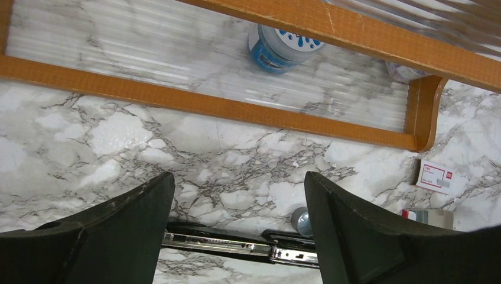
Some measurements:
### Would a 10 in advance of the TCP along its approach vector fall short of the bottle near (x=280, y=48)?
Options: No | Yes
No

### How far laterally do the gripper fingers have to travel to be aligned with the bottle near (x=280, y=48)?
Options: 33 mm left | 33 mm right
33 mm right

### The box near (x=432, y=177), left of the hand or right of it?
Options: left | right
right

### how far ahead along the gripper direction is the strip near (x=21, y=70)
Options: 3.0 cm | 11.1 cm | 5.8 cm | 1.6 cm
11.1 cm

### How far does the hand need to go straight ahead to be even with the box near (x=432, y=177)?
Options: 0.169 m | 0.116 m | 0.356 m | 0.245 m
0.116 m

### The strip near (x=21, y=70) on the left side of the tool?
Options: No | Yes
Yes

